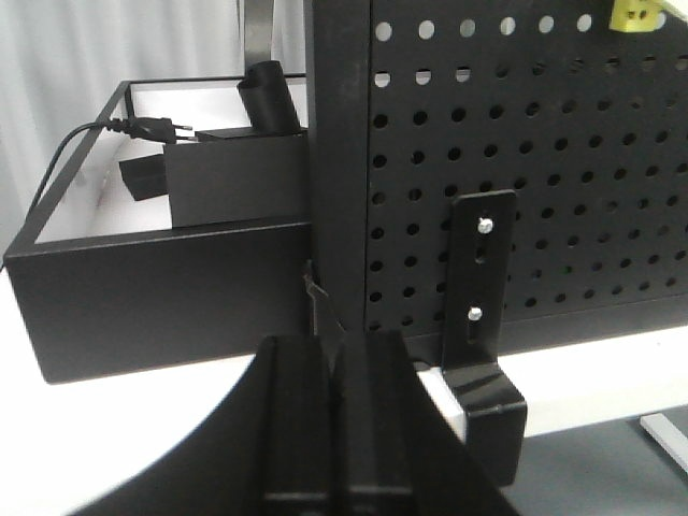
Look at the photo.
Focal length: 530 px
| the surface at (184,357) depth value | 27cm. |
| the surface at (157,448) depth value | 23cm. |
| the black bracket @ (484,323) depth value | 25cm. |
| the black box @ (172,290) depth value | 25cm. |
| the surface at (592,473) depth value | 105cm. |
